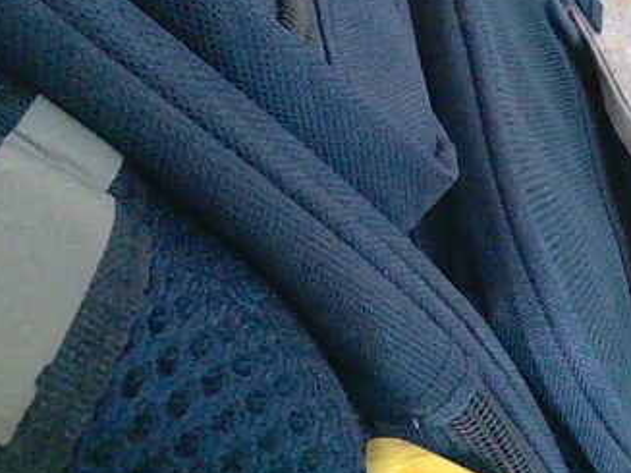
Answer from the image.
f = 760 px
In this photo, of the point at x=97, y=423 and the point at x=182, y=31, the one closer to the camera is the point at x=97, y=423.
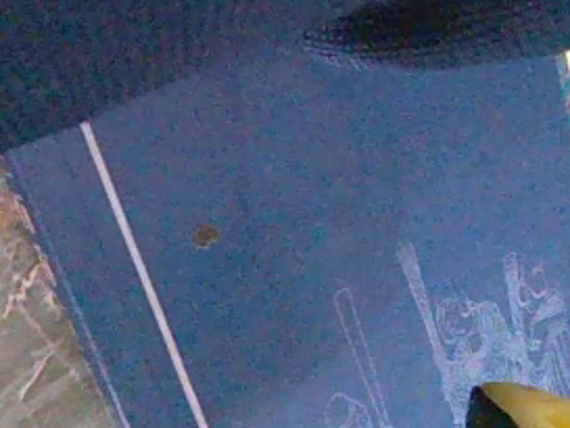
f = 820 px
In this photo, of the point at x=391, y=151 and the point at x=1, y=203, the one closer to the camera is the point at x=1, y=203.
